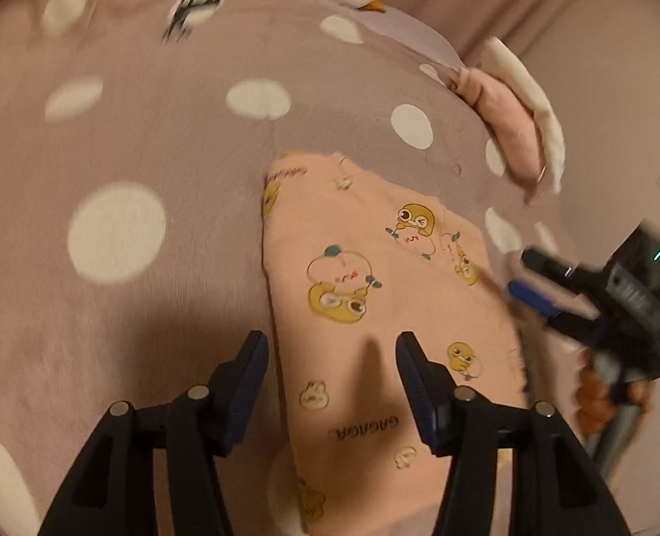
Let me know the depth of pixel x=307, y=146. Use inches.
9.1
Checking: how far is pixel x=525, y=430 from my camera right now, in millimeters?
60
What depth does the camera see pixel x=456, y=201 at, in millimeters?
294
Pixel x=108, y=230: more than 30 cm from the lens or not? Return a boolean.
false
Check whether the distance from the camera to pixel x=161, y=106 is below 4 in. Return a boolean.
false
